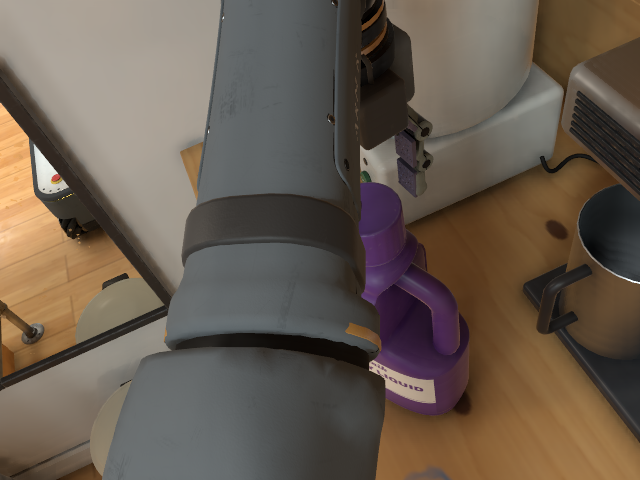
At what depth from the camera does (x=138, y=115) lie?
917mm

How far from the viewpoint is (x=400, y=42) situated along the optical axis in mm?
326

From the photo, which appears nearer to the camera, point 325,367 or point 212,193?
point 325,367

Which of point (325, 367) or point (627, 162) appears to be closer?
point (325, 367)

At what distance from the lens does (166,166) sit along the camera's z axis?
3.305 feet

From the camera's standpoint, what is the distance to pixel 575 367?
0.632 meters

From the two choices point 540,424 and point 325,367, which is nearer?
point 325,367

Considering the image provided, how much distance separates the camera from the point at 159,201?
1.057m

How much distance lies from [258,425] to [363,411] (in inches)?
1.44

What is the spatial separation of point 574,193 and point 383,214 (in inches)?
17.25

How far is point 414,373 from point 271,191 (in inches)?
16.19

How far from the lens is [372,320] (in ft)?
0.573

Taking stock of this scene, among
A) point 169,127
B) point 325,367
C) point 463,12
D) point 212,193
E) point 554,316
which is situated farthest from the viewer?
point 169,127

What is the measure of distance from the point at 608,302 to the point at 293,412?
0.484 m

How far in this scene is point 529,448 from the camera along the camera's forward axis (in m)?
0.592

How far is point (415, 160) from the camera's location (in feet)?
1.397

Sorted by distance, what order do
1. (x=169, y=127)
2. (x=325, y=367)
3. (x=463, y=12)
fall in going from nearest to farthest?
1. (x=325, y=367)
2. (x=463, y=12)
3. (x=169, y=127)

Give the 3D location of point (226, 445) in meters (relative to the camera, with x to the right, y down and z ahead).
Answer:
(-0.022, 0.047, 0.133)

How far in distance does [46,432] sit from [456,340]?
1294 millimetres

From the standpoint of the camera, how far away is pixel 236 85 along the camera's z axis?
193mm

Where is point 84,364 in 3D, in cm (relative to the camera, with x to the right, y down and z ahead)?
(-53.8, 28.4, 131.5)

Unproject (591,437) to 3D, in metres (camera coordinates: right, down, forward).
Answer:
(0.277, 0.201, 0.587)

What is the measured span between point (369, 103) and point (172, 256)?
36.50 inches
